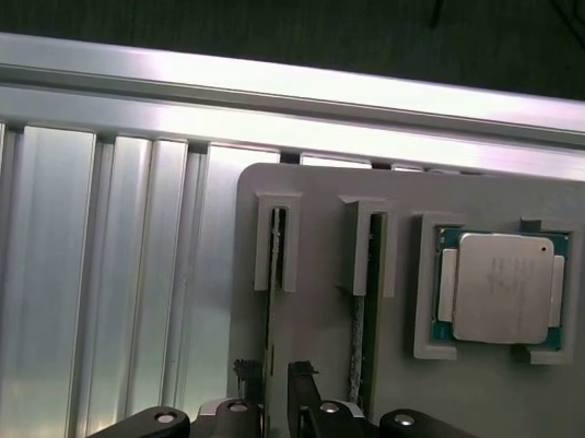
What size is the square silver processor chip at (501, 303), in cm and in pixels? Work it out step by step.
Actual span ~ 4.3 cm
Endpoints: (499, 343), (507, 234)
Span in pixels = sqrt((507 - 499)**2 + (343 - 234)**2) = 109 px
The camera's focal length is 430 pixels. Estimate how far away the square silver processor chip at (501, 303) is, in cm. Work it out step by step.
Distance = focal length * actual span / span in pixels = 430 * 4.3 / 109 = 17.0 cm
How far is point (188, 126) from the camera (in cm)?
18.4
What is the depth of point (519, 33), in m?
1.03
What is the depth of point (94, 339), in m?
0.19
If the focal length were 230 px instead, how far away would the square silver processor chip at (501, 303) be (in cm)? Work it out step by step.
Distance = focal length * actual span / span in pixels = 230 * 4.3 / 109 = 9.1 cm
